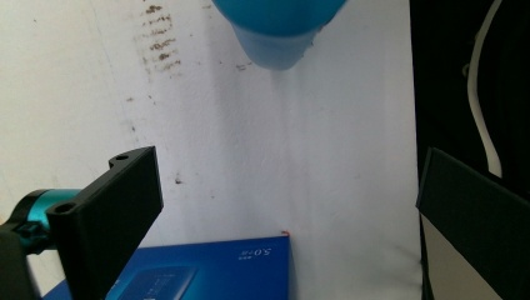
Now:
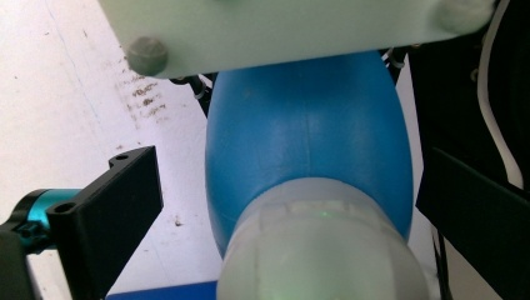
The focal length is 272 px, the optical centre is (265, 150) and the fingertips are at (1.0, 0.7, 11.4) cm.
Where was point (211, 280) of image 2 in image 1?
[204, 242]
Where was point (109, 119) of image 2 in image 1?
[123, 70]
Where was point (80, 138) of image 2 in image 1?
[92, 86]
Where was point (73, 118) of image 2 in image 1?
[87, 66]
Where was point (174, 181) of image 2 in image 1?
[179, 138]
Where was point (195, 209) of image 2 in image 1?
[197, 167]
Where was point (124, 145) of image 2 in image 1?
[134, 98]
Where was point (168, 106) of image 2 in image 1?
[183, 63]
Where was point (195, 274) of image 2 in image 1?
[189, 234]
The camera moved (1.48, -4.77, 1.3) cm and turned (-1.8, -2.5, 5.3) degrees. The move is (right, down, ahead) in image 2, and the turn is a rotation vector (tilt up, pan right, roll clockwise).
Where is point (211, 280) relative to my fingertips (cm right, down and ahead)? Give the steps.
Same point in image 1: (204, 242)
Lens distortion: small
Corrected for the turn = (204, 242) rotated by (1.8, 2.5, -5.3) degrees = (225, 236)
Shift in y = 236 − 280 = -44 px
Pixels from centre = 236 − 150 = 86 px
Depth = (focal length × move down − pixels from centre × move ahead) / shift = (272 × (-4.77) − 86 × 1.3) / (-44) = (-1297.44 − 111.8) / (-44) = -1409.24 / (-44) = 32.0 cm
Right of the camera ≈ -6.3 cm
Down from the camera ≈ 15.5 cm
From the fingertips = (right, down, depth) − fingertips = (-6.3, 15.5, 32.0) − (1.0, 0.7, 11.4) = (-7.3, 14.8, 20.6) cm
Would closing now pinch that exact spot? no
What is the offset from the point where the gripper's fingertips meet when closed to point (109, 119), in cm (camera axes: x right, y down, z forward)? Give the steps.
Same point in image 1: (123, 70)
Lens distortion: small
Corrected for the turn = (123, 70) rotated by (1.8, 2.5, -5.3) degrees = (130, 75)
Shift in y = 75 − 119 = -44 px
Pixels from centre = 75 − 150 = -75 px
Depth = (focal length × move down − pixels from centre × move ahead) / shift = (272 × (-4.77) − (-75) × 1.3) / (-44) = (-1297.44 − (-97.5)) / (-44) = -1199.94 / (-44) = 27.3 cm
Right of the camera = (x − centre x) × depth / focal length = (109 − 265) × 27.3 / 272 = -15.7 cm
Down from the camera = (y − centre y) × depth / focal length = (119 − 150) × 27.3 / 272 = -3.1 cm
From the fingertips = (right, down, depth) − fingertips = (-15.7, -3.1, 27.3) − (1.0, 0.7, 11.4) = (-16.7, -3.8, 15.9) cm
Would closing now pinch that exact spot? no
